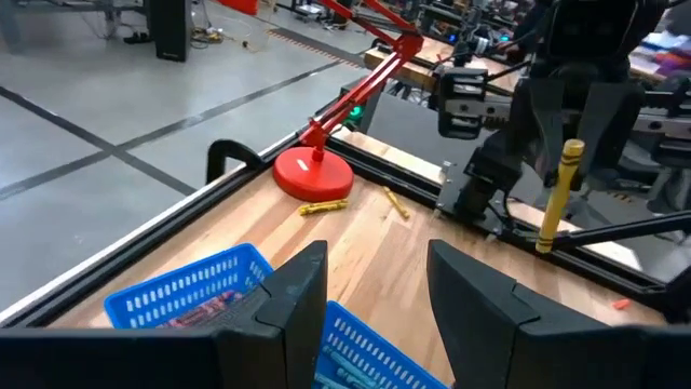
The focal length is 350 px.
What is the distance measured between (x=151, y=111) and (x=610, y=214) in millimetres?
3280

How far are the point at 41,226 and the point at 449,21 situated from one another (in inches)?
107.37

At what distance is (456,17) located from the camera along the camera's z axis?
99.86 inches

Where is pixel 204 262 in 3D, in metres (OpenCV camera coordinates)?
(-0.156, 0.070, 0.379)

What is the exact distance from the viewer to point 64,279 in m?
0.364

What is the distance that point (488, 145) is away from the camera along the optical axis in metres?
0.579

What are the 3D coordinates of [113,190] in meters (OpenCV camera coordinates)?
(-1.157, -0.033, 1.716)

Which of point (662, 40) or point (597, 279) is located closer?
point (597, 279)

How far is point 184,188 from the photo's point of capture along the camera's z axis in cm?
185.9

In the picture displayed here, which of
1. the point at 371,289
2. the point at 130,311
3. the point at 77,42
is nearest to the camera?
the point at 130,311

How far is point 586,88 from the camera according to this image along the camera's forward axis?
0.765 ft

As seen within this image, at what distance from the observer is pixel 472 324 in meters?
0.076

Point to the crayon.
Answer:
(554,195)

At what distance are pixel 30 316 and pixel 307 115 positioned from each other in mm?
2784

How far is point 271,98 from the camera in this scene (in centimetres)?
307.8

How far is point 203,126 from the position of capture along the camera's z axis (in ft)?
7.967

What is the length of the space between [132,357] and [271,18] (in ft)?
20.003
